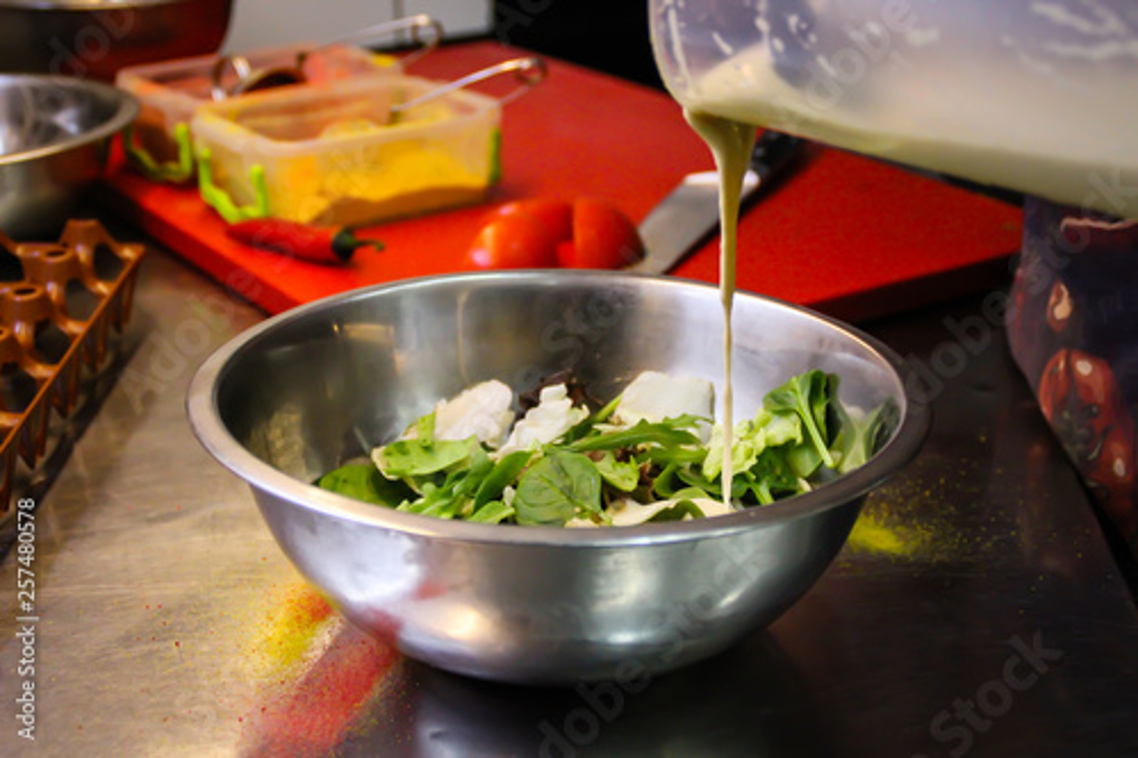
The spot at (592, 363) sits 76.3 centimeters from the camera.
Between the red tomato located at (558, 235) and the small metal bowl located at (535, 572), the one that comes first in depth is the small metal bowl.
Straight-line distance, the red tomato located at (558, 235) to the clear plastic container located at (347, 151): 13.3 centimeters.
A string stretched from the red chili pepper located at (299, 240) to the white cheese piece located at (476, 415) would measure 23.0 centimeters.
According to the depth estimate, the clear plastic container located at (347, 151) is 97.8 centimeters from the camera.
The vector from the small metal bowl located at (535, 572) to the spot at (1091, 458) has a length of 26.7 centimeters.
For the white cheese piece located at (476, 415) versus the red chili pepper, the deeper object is the red chili pepper.
